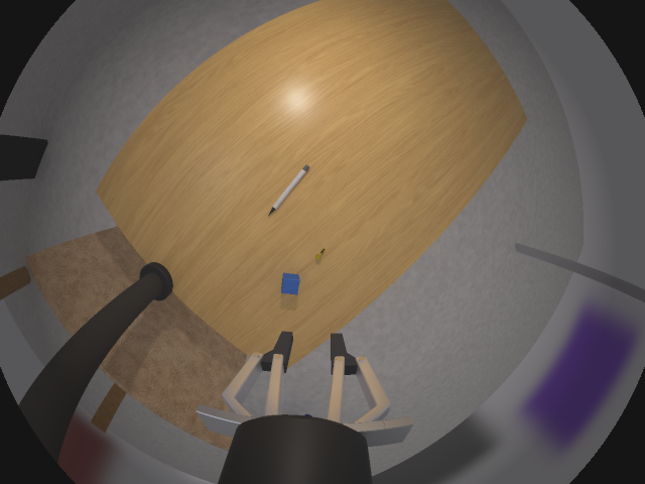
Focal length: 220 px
How far off is the block near x=290, y=283 from whoever took this picture? Round it. Spell it out.
sixteen inches
Estimate how far from the lens the pen near x=289, y=189 is. Round it. Spell it out.
sixteen inches
I'd like the distance from the camera to the spot at pixel x=213, y=127. Round it. Spell it out.
fourteen inches
Depth of the spot at pixel x=338, y=279 from the viewer? Round it. Spell it out.
nineteen inches
